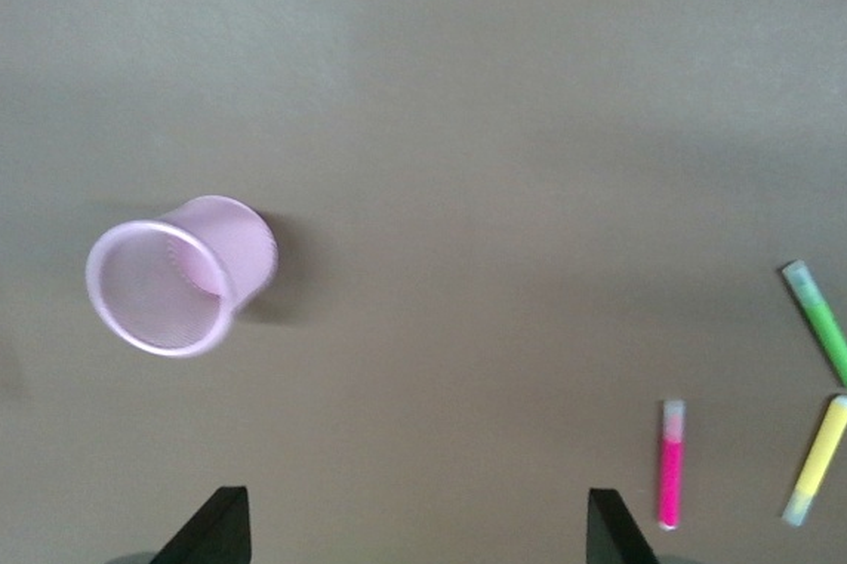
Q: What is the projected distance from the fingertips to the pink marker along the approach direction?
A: 32.1 cm.
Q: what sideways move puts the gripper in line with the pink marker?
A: Right: 19.8 cm.
